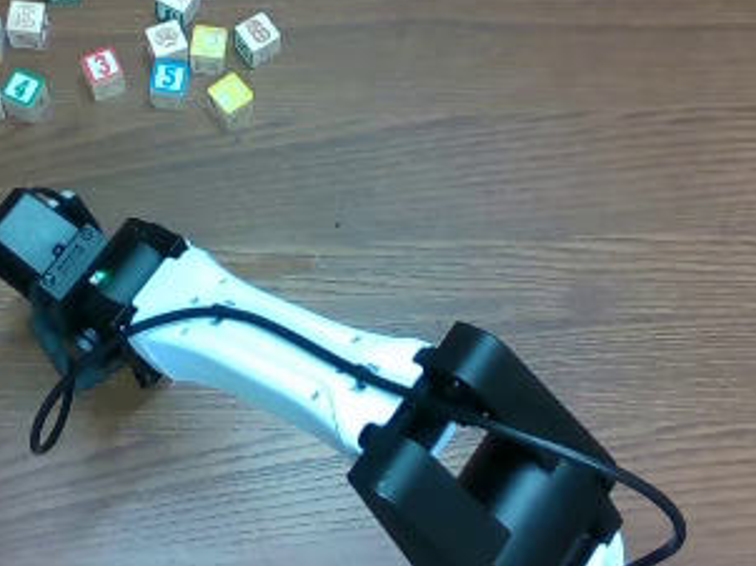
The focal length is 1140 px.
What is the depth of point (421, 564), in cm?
53.7
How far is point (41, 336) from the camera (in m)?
0.81
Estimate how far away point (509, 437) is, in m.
0.54
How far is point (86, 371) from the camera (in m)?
0.81
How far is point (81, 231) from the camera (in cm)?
70.2
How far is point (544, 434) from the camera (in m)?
0.51
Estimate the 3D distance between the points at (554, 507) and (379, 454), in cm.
9.1
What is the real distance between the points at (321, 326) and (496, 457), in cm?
10.2
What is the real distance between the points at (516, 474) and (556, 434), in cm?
2.7
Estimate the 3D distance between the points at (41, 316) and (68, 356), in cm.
3.5
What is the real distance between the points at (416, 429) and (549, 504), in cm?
6.9
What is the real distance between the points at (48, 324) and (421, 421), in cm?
36.4
